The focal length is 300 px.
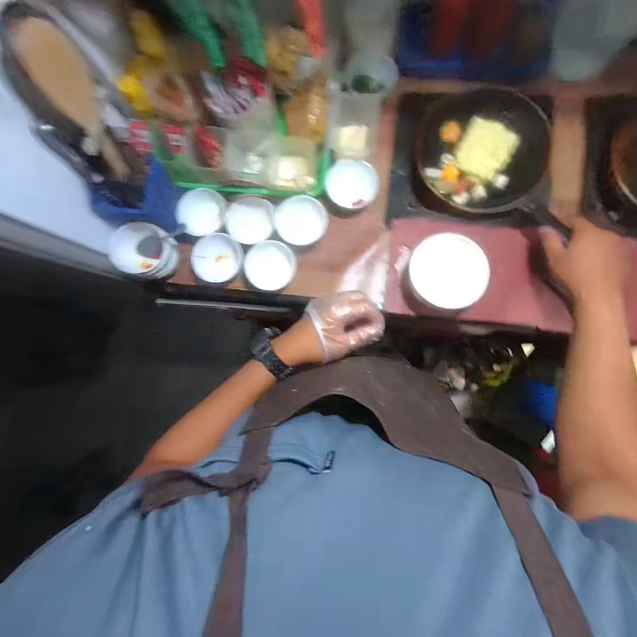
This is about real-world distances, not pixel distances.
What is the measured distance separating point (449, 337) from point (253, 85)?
1086mm

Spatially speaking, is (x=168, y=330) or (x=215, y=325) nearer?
(x=168, y=330)

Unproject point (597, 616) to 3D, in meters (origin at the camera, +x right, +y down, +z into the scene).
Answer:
(0.146, 0.156, 0.158)

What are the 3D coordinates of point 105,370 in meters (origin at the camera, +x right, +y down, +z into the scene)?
(-0.356, 0.087, 0.503)

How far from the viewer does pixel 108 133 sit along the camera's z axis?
0.418 m

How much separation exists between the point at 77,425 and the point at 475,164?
80.9cm

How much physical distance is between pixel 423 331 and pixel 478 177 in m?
0.772

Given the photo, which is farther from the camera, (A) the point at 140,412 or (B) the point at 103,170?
(A) the point at 140,412

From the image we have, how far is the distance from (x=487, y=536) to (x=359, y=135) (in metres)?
0.622

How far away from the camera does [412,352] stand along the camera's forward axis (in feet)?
4.237

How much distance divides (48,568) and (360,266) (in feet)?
1.810

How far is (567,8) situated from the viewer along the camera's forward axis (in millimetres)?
511

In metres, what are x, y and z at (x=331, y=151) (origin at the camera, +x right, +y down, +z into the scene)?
(0.024, -0.314, 0.565)

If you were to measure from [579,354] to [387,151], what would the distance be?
464 millimetres

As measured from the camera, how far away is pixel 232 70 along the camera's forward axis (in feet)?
1.665

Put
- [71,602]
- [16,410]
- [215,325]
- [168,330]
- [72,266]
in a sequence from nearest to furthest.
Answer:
[71,602], [16,410], [72,266], [168,330], [215,325]

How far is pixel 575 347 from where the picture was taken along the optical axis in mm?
428

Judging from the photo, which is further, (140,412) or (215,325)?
(215,325)

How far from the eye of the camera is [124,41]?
1.670 ft

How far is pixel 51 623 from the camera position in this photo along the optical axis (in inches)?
5.64

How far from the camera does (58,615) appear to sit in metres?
0.145

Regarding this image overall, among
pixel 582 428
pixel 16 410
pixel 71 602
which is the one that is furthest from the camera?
pixel 582 428

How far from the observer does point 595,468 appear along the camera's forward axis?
0.366 m
